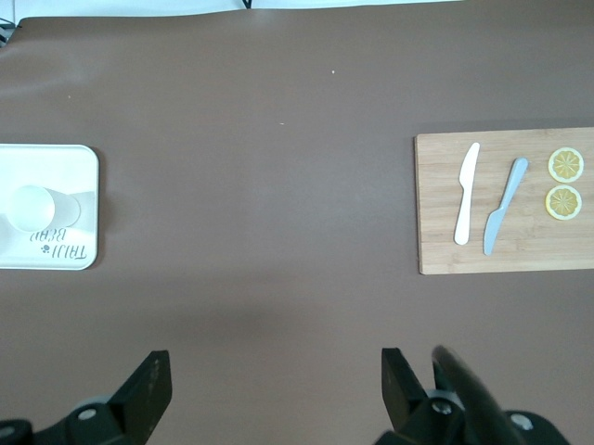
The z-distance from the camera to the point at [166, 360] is 0.147 m.
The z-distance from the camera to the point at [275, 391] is 0.626 m.
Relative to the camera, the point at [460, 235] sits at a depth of 0.608 m.
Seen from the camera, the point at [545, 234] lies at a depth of 0.607 m.
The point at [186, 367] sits 0.629 m from the camera.
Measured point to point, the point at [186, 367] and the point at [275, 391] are 0.162 m apart.
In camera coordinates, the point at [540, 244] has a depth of 0.607 m.
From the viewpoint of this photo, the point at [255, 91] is 0.627 m away.
